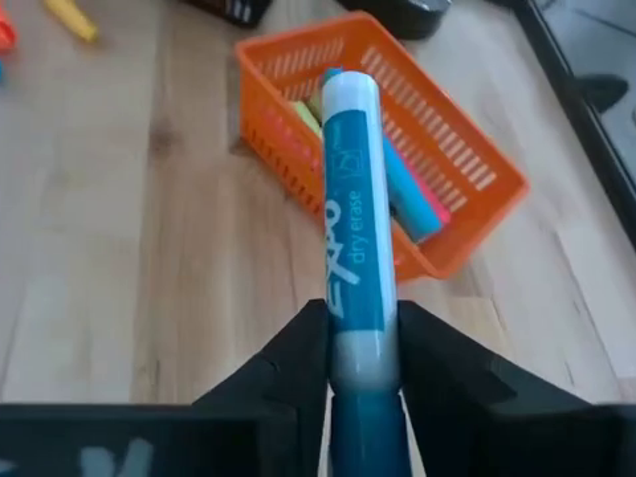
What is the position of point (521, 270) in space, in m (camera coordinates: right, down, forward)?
(0.145, 0.023, 0.303)

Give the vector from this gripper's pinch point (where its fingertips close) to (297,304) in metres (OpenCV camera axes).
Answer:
(-0.022, 0.015, 0.113)

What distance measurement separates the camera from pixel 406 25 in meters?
0.376

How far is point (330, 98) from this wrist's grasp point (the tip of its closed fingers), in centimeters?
6.1

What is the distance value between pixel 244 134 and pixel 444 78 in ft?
0.723

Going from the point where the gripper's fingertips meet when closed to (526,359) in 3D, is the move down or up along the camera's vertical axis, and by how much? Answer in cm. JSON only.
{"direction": "down", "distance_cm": 5.7}

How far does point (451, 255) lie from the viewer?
20.8 centimetres

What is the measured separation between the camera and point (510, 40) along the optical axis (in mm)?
475

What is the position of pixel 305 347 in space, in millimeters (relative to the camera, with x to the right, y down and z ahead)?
(-2, 20, 77)

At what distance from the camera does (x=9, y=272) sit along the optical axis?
0.178 m

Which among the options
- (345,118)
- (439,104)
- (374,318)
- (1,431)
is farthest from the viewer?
(439,104)

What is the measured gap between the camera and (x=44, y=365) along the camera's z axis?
167 millimetres

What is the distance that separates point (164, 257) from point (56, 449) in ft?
0.583

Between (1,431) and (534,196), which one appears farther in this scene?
(534,196)

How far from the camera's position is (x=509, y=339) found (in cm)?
26.7

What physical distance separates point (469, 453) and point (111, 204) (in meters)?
0.196

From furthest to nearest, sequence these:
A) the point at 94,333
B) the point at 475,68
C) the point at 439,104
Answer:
the point at 475,68
the point at 439,104
the point at 94,333

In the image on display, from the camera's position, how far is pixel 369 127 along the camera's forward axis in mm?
117

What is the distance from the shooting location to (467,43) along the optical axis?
1.414ft

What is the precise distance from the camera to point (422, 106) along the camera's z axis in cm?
27.5

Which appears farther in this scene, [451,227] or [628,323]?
[628,323]

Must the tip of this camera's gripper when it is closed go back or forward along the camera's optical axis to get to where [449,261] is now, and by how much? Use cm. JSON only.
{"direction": "forward", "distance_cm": 9.0}

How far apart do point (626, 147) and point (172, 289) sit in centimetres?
44.2

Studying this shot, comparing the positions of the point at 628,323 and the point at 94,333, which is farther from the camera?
the point at 628,323

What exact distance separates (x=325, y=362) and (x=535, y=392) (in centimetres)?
4.0

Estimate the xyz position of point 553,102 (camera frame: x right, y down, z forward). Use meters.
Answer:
(0.246, -0.142, 0.445)

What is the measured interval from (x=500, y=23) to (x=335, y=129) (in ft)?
1.551
